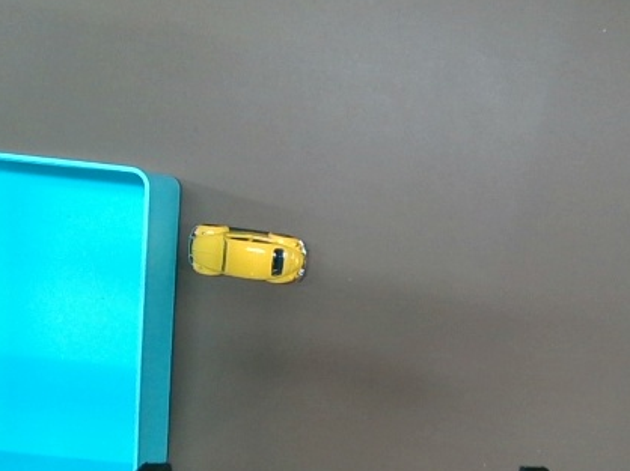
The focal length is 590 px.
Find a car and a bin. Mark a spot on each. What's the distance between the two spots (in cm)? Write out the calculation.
Car: at (247, 255), depth: about 53.5 cm
Bin: at (160, 328), depth: about 53.4 cm
Gap across the image: about 10.5 cm
Depth gap = 53.5 - 53.4 = 0.1 cm
Straight-line distance = sqrt(gap across the image^2 + depth gap^2) = sqrt(10.5^2 + 0.1^2) = 10.5 cm
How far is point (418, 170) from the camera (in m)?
0.561
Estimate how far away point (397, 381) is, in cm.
59.4
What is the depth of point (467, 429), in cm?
60.2
